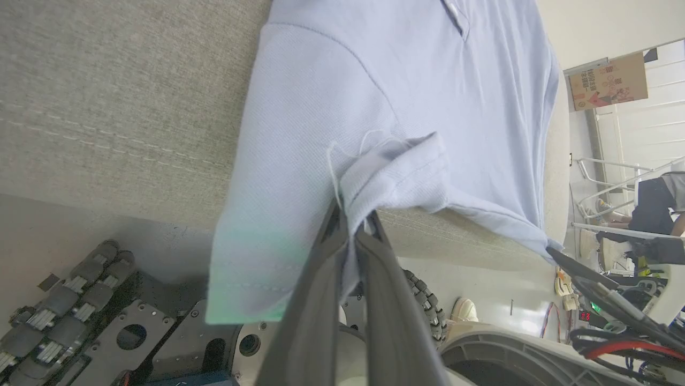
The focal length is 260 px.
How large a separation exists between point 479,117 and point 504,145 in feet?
0.221

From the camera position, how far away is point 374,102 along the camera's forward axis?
15.5 centimetres

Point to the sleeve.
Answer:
[252,278]

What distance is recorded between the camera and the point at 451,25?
230 mm

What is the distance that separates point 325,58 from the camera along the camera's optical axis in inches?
5.23

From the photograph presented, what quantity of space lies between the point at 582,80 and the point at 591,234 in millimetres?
1331

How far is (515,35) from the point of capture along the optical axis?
323 millimetres

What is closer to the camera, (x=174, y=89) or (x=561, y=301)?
(x=174, y=89)

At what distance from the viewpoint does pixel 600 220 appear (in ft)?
7.361

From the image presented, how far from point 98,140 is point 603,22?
1796 mm

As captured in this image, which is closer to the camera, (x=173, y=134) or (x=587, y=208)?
(x=173, y=134)

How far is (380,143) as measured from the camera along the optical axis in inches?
6.14

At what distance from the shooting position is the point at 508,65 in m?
0.297

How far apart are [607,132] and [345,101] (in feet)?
12.875

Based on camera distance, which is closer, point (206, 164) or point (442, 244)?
point (206, 164)

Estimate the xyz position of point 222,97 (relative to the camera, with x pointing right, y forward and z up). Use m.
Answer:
(-0.064, 0.138, 0.046)

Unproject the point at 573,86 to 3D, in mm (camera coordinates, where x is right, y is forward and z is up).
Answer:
(2078, 2263, 876)

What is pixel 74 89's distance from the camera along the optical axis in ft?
0.339
